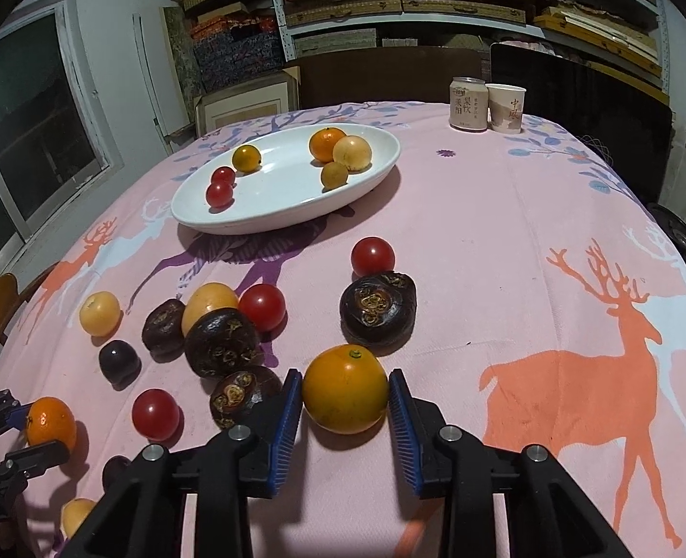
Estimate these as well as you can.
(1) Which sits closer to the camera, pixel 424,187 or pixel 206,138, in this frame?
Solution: pixel 424,187
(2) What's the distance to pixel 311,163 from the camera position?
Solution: approx. 35.0 cm
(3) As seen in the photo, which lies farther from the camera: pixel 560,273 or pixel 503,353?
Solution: pixel 560,273
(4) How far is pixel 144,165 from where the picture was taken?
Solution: approx. 120.8 cm
